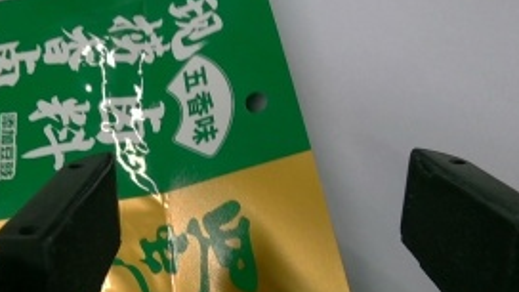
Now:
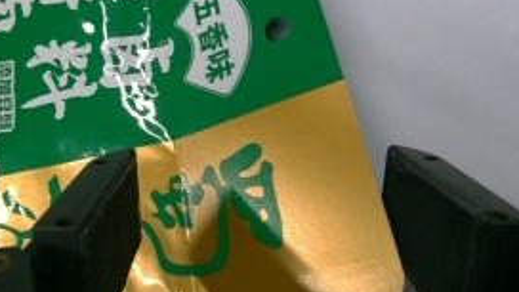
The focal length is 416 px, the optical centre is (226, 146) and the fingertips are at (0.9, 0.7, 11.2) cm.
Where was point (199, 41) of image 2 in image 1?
[187, 106]
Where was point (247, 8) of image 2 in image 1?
[230, 81]
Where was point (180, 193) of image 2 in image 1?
[166, 242]
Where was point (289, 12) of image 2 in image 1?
[266, 88]
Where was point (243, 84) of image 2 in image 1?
[225, 148]
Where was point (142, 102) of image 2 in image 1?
[134, 157]
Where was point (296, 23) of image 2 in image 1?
[272, 98]
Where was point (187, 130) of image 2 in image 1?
[175, 185]
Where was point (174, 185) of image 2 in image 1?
[161, 234]
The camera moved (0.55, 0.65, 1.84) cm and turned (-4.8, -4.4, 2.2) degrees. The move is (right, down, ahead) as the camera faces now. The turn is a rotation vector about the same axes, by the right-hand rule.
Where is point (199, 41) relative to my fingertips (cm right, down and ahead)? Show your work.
Same point in image 1: (187, 106)
Lens distortion: small
Without the rotation = (187, 106) rotated by (4.8, 4.4, -2.2) degrees = (217, 72)
Shift in y = 72 - 41 = 31 px
Pixels from centre = 72 - 146 = -74 px
Depth = (focal length * move down - pixels from centre * move ahead) / shift = (416 * 0.65 - (-74) * 1.84) / 31 = (270.4 - (-136.16)) / 31 = 406.56 / 31 = 13.1 cm
Right of the camera = (x - centre x) * depth / focal length = (199 - 226) * 13.1 / 416 = -0.9 cm
Down from the camera = (y - centre y) * depth / focal length = (41 - 146) * 13.1 / 416 = -3.3 cm
Offset = (right, down, depth) - fingertips = (-0.9, -3.3, 13.1) - (0.9, 0.7, 11.2) = (-1.8, -4.0, 1.9) cm
Between the fingers? no
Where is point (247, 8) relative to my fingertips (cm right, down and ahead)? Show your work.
Same point in image 1: (230, 81)
Lens distortion: small
Without the rotation = (230, 81) rotated by (4.8, 4.4, -2.2) degrees = (259, 44)
Shift in y = 44 - 8 = 36 px
Pixels from centre = 44 - 146 = -102 px
Depth = (focal length * move down - pixels from centre * move ahead) / shift = (416 * 0.65 - (-102) * 1.84) / 36 = (270.4 - (-187.68)) / 36 = 458.08 / 36 = 12.7 cm
Right of the camera = (x - centre x) * depth / focal length = (247 - 226) * 12.7 / 416 = 0.6 cm
Down from the camera = (y - centre y) * depth / focal length = (8 - 146) * 12.7 / 416 = -4.2 cm
Offset = (right, down, depth) - fingertips = (0.6, -4.2, 12.7) - (0.9, 0.7, 11.2) = (-0.3, -4.9, 1.5) cm
Between the fingers? no
